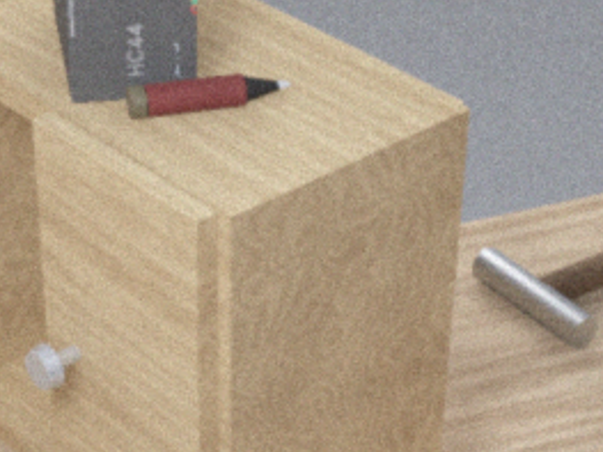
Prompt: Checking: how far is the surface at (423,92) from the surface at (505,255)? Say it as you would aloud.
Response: Thirty-seven centimetres.

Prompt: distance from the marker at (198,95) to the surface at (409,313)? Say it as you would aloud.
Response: Eighteen centimetres.

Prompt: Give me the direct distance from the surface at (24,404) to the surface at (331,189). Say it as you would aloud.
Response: Thirty-six centimetres.

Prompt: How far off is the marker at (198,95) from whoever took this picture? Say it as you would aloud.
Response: One hundred one centimetres.

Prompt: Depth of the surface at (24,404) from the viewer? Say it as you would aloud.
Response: One hundred twenty-four centimetres.

